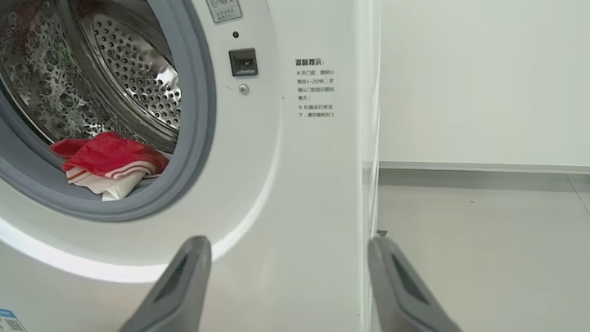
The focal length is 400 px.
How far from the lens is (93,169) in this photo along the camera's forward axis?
0.445 meters

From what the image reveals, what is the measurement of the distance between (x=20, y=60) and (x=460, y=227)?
80.2 centimetres

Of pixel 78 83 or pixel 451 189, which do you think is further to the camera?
pixel 451 189

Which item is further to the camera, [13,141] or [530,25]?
[530,25]

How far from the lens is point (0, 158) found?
0.404 meters

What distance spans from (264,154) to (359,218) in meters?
0.095

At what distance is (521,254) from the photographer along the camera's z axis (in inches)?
28.62

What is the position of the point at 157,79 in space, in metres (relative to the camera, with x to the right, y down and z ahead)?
(-0.235, -0.146, 0.694)

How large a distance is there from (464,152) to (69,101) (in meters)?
0.766

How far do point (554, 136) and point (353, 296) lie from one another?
0.671m

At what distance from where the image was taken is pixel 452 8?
0.756 m

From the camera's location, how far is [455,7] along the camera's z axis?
75.4 centimetres

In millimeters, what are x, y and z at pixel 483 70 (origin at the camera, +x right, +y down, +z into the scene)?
(351, -177, 799)

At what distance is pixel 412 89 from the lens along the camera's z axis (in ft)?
2.772

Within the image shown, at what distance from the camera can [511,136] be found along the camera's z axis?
0.851 metres

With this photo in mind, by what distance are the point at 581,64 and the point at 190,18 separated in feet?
2.432

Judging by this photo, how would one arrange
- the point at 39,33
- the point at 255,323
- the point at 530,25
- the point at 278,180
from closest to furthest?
the point at 278,180 → the point at 255,323 → the point at 39,33 → the point at 530,25

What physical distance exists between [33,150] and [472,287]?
2.186 ft

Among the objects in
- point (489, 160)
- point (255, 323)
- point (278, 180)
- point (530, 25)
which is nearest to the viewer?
point (278, 180)

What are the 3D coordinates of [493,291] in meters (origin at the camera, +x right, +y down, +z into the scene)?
(0.320, 0.204, 0.654)

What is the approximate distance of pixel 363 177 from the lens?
1.100ft

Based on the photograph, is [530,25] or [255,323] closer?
[255,323]

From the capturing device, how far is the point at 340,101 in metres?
0.293
